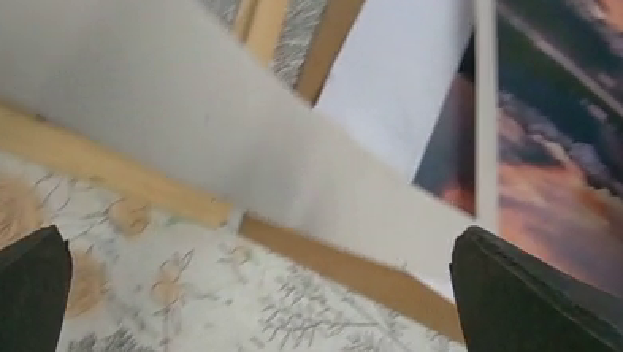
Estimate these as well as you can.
Depth check: is the point at (347,259) in front of the point at (611,10) from the camera's point of view?
Answer:
Yep.
If I drew a straight line from the point at (138,221) to the point at (493,275), how long would it be in inches?
Answer:
Close to 8.6 inches.
Give me the depth of the point at (89,81). (in inches)
Answer:
12.2 inches, roughly.
From this vantage point, how far off is the point at (138,221) in inches?
Answer:
Maybe 12.3 inches.
Depth of the point at (382,243) minus depth of the point at (493,275) in inches?
Answer:
Approximately 9.8 inches.
Camera-to-point at (108,343) range in inches?
Answer:
Roughly 11.6 inches from the viewpoint.
Judging from the image, how far is the point at (347,259) from the point at (89,81) in inches?
Answer:
roughly 6.2 inches
how far apart the point at (382,243) and the point at (611,10)
(in inches)
Answer:
Estimated: 10.7 inches.
